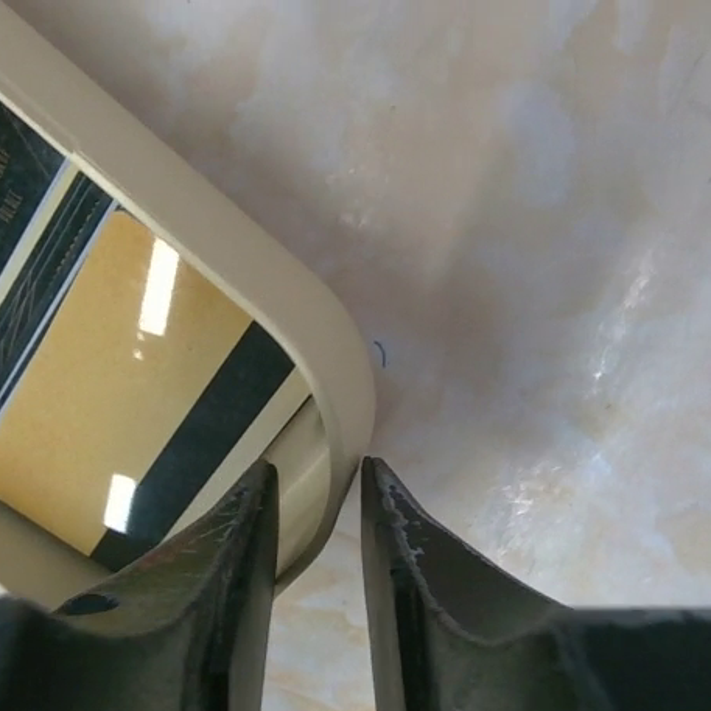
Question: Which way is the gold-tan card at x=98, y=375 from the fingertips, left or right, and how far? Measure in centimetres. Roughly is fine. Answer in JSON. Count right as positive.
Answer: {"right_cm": -6}

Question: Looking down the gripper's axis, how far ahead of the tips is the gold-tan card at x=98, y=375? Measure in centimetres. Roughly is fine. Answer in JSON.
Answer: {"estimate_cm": 3}

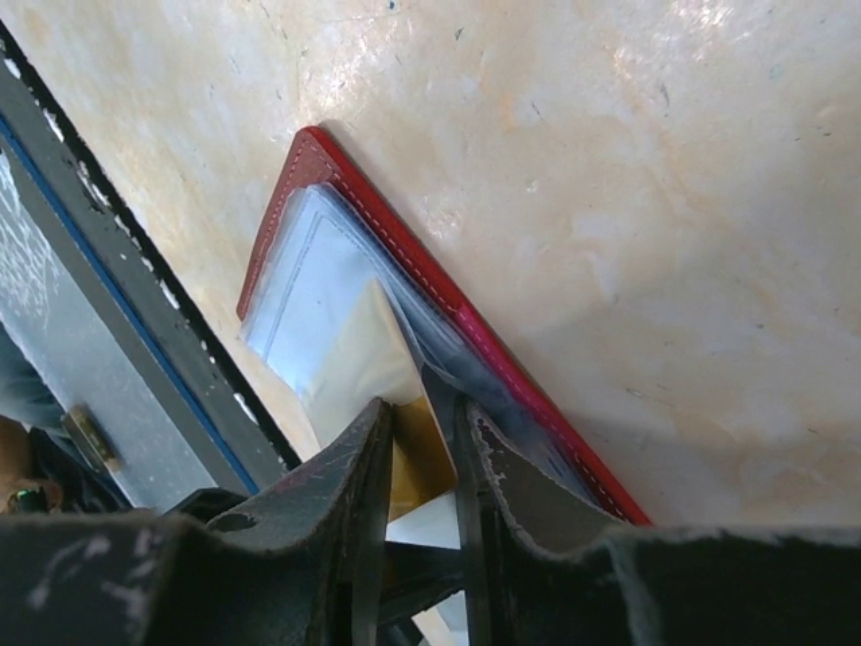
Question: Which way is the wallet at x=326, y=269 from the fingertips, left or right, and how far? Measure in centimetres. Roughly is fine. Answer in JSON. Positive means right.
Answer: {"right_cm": -3}

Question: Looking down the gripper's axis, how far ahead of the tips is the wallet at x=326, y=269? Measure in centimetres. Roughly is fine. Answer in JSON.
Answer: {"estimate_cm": 3}

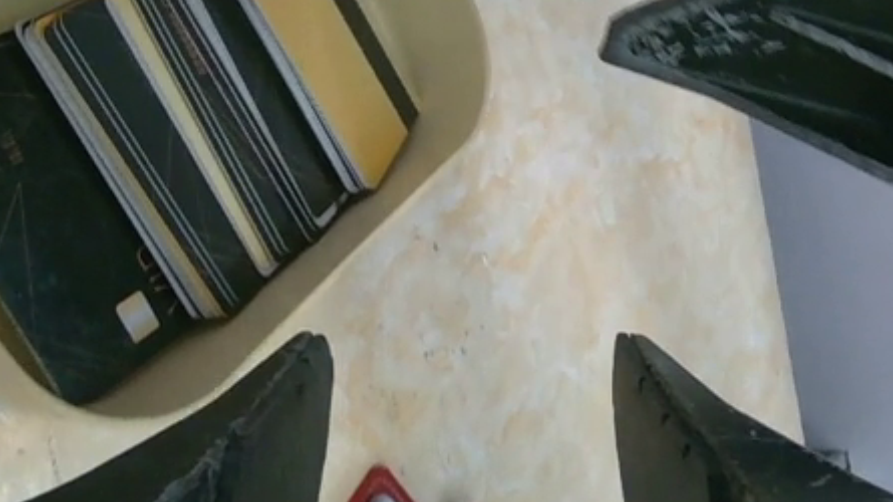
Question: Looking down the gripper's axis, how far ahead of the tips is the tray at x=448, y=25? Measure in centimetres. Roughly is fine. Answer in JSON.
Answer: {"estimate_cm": 17}

